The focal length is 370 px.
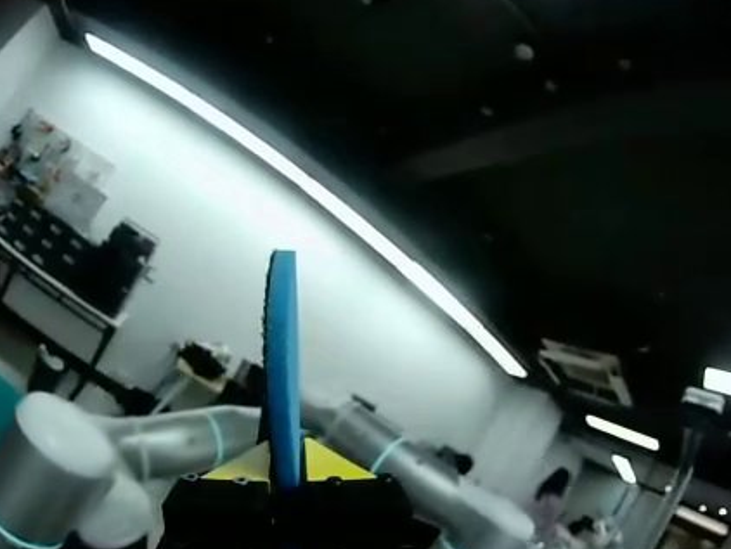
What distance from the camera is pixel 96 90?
2.365 metres

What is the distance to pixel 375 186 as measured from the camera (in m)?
3.313

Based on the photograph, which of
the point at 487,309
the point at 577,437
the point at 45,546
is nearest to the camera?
the point at 45,546

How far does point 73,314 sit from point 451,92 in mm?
3416

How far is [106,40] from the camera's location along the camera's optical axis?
191.8 centimetres

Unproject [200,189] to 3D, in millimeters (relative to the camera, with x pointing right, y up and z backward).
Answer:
(-1388, 756, -2856)

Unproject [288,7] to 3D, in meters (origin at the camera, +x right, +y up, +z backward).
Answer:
(-0.450, 2.005, -2.161)

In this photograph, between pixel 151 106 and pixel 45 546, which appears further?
pixel 151 106

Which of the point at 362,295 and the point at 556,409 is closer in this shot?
the point at 362,295

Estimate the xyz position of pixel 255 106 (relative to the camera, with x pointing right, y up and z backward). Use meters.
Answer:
(-0.855, 1.427, -2.738)

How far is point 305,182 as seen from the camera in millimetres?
2961

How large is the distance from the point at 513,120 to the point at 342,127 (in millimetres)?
1718

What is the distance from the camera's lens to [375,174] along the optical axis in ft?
10.793

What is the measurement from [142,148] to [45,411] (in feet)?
10.401

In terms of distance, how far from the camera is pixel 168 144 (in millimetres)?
2723

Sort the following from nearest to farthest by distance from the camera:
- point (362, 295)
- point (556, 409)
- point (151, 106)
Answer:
point (151, 106)
point (362, 295)
point (556, 409)

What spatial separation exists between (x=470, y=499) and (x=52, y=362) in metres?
2.502

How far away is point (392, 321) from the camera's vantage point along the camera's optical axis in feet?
12.517

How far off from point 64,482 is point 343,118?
3354mm

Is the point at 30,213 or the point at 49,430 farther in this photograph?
the point at 30,213

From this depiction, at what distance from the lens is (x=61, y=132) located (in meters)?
2.208

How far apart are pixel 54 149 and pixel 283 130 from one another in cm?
206.3

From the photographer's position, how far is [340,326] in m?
3.498
